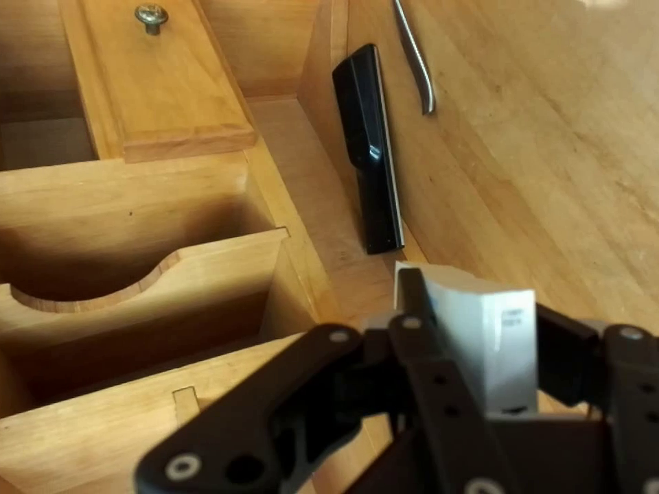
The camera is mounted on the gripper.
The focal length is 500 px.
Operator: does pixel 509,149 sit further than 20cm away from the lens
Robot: yes
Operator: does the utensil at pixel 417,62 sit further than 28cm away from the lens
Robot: yes
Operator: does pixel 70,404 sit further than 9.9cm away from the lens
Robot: yes
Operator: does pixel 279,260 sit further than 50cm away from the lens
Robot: no
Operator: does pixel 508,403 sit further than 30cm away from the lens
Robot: no
